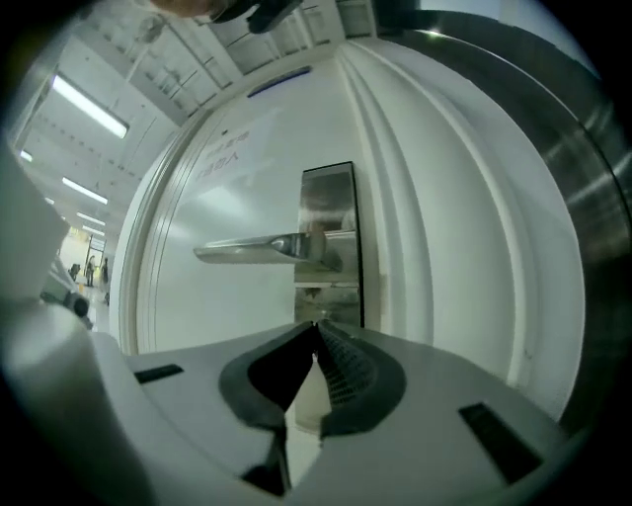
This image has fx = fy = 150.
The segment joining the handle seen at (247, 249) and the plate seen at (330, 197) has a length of 11.1 cm.
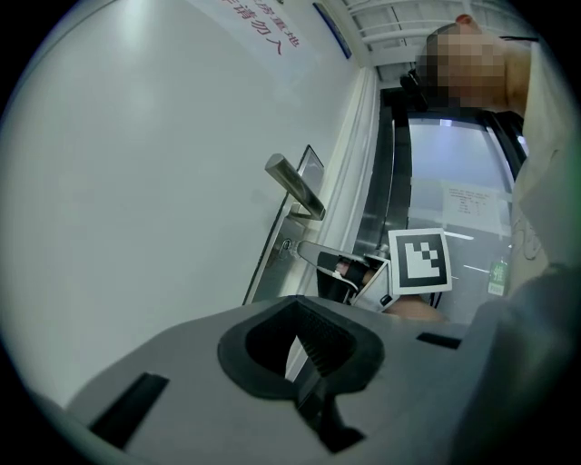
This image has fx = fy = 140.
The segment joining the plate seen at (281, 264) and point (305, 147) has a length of 23.0 cm.
